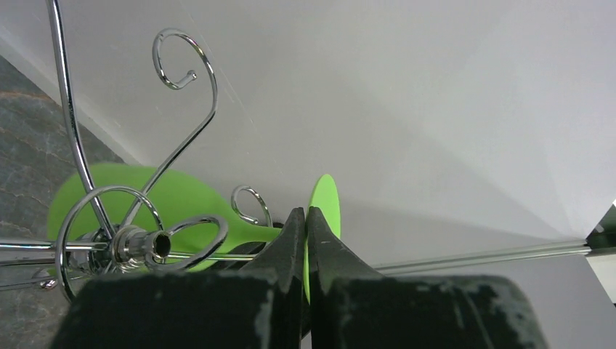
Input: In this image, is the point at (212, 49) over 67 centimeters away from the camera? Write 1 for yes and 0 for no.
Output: 0
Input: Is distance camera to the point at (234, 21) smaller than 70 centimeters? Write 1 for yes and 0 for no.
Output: 1
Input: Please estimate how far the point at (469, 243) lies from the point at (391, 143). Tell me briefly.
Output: Just about 48.7 centimeters.
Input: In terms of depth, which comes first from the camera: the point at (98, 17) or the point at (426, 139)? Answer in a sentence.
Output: The closer one is the point at (98, 17).
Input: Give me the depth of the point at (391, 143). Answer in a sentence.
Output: It's 57.4 centimeters away.
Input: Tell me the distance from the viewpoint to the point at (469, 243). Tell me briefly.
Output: 87.3 centimeters, roughly.
